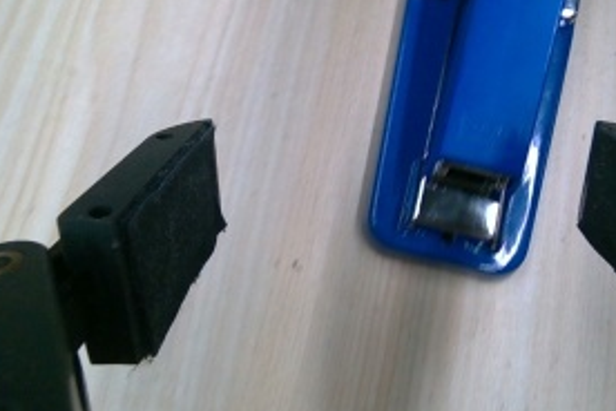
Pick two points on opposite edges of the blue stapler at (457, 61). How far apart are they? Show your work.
True span ≈ 5.4 cm
Edges: (398, 49), (560, 82)
Apparent span = sqrt((560 - 398)^2 + (82 - 49)^2) = 165 px
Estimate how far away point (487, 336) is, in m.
0.143
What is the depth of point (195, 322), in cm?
14.3
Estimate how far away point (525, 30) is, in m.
0.121
